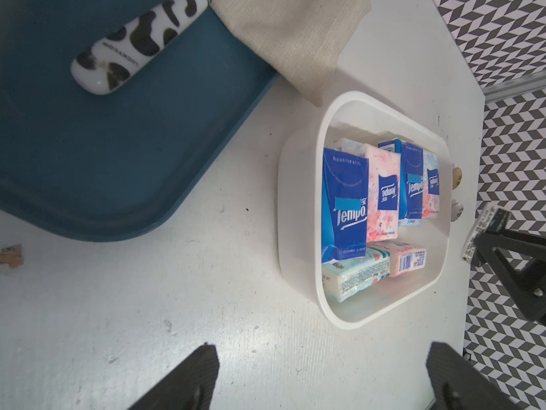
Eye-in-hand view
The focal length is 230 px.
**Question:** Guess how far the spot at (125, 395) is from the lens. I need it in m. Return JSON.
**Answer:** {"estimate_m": 0.146}

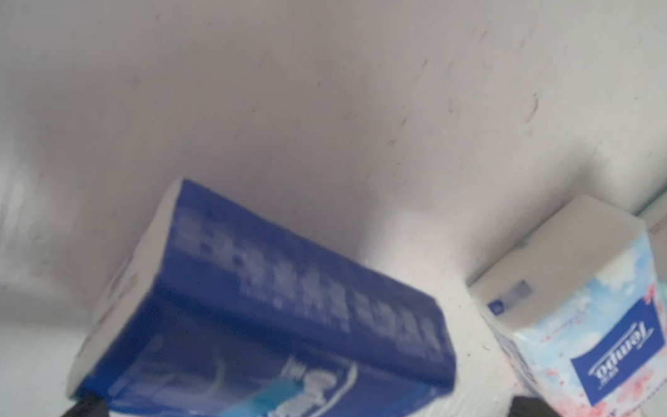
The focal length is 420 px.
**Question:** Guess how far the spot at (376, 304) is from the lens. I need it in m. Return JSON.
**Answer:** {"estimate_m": 0.112}

